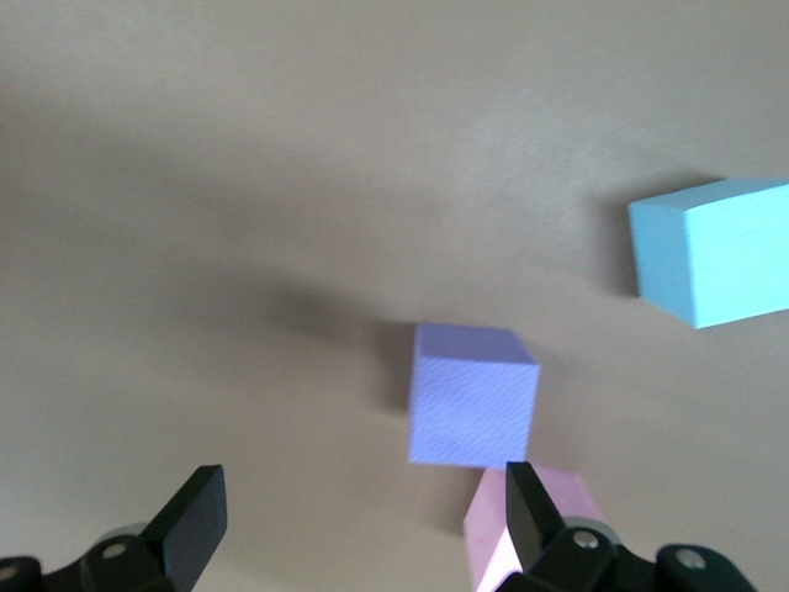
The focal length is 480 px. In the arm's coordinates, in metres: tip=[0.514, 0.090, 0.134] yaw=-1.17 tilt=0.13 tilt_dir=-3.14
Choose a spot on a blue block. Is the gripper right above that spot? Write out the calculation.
Blue block: at (710, 243)
Going straight down, the gripper lands at: (388, 343)
Gap right in the image ≈ 0.155 m
Gap up in the image ≈ 0.068 m
Image right, in the arm's axes = (cos(yaw), sin(yaw)) = (cos(-1.17), sin(-1.17)) = (0.390, -0.921)
Image up, in the arm's axes = (-sin(yaw), cos(yaw)) = (0.921, 0.390)
Move = gap right × image right + gap up × image up = 0.155 × (0.390, -0.921) + 0.068 × (0.921, 0.390) = (0.123, -0.116) m
New position = tip + move = (0.514, 0.090) + (0.123, -0.116) = (0.637, -0.026) m
Length of the move = √(0.123² + (-0.116)²) = 0.169 m
Lined up (within 0.02 m)? 0.169 ≥ 0.02, so no
